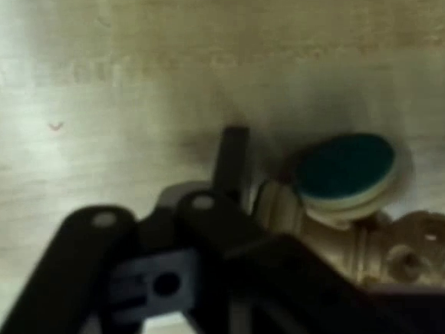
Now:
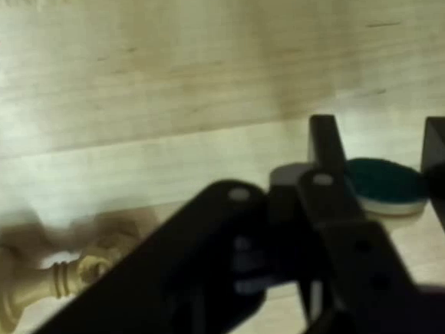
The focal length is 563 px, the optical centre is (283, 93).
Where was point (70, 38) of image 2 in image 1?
[148, 119]
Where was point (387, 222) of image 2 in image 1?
moved
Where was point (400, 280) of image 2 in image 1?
on the gripper
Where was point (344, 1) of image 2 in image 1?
out of view
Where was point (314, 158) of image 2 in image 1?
on the gripper
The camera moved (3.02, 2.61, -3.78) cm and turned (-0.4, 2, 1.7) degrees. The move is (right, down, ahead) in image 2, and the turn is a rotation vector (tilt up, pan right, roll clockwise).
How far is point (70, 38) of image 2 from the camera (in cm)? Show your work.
Match in image 1: (148, 119)
Lens distortion: small
Without the rotation = (148, 119) rotated by (0.4, -2, -1.7) degrees = (128, 120)
Parallax in y = 120 − 38 = 82 px
Pixels from centre = 120 − 93 = 27 px
Depth = (focal length × move down − pixels from centre × move ahead) / parallax = (563 × 2.61 − 27 × (-3.78)) / 82 = (1469.43 − (-102.06)) / 82 = 1571.49 / 82 = 19.2 cm
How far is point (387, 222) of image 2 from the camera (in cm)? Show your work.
Match in image 1: it moved, so can't triangulate
Depth ≈ 15.2 cm
